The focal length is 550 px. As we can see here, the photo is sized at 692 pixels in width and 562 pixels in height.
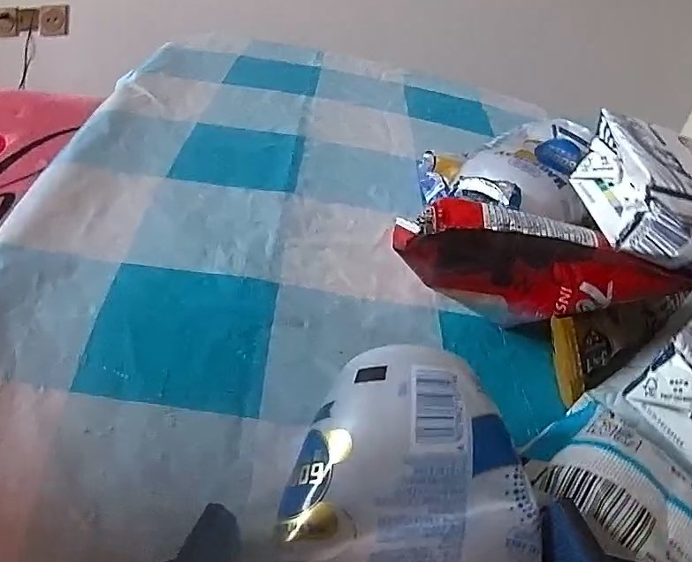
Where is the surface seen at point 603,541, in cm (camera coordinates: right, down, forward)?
(5.5, 5.4, 9.7)

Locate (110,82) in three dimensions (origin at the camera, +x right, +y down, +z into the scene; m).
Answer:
(-0.653, -0.571, 1.341)

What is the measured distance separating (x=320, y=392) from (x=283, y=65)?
0.841 ft

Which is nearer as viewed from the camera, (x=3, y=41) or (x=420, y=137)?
(x=420, y=137)

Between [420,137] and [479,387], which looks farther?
[420,137]

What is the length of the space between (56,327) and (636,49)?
1.466m

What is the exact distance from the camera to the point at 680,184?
0.437 feet

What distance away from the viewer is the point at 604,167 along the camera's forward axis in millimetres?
163

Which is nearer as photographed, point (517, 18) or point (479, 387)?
point (479, 387)

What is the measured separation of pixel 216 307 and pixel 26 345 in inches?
2.44

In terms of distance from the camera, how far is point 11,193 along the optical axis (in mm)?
358

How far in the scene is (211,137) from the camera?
24.9cm

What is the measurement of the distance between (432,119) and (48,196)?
0.218m

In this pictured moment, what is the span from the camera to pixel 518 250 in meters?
0.154

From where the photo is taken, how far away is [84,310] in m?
0.158

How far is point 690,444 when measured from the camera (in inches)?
5.06

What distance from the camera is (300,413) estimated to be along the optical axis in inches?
5.75

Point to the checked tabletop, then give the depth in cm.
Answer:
[185,292], 17.2 cm
